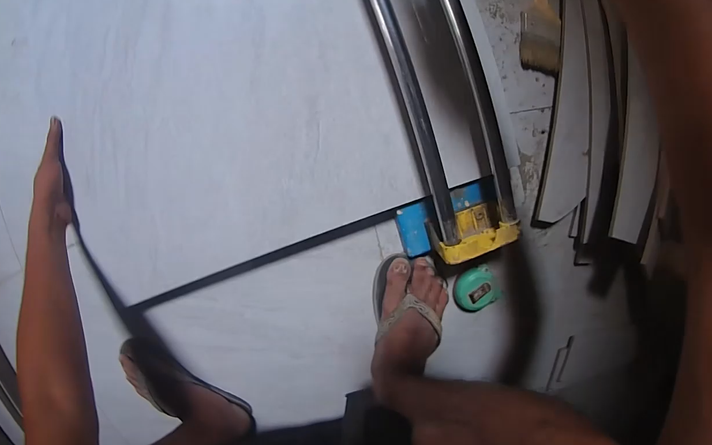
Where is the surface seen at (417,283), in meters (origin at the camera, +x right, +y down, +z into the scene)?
(0.084, 0.083, 0.472)

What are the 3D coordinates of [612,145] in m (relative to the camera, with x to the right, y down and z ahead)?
(0.428, -0.138, 0.473)

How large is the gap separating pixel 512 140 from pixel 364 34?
0.234 metres

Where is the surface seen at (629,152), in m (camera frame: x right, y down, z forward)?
(0.398, -0.111, 0.400)

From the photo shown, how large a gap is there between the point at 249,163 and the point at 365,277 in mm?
223

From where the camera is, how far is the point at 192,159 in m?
0.382

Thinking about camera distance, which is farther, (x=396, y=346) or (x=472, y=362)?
(x=472, y=362)

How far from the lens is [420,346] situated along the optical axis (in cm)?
47.5

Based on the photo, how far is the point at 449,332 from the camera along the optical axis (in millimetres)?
537

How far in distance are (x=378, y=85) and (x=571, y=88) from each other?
30.3cm

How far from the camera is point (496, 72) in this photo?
0.407m

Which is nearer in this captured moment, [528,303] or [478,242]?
[478,242]

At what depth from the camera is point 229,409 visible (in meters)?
0.474

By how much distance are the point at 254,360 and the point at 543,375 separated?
56.0 cm

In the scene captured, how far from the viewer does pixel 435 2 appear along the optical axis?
0.374 m

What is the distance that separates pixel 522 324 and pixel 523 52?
0.450 metres

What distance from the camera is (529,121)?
472 millimetres

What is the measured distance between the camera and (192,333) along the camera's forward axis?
48.3 cm

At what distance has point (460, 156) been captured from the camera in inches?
16.93

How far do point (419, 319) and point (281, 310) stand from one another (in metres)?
0.195

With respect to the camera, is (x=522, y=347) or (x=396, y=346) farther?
(x=522, y=347)
